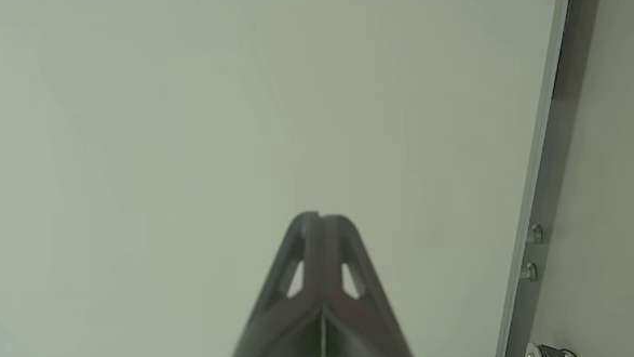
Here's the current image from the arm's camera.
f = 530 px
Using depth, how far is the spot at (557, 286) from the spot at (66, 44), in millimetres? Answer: Around 932 millimetres
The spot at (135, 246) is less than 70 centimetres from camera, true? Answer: No
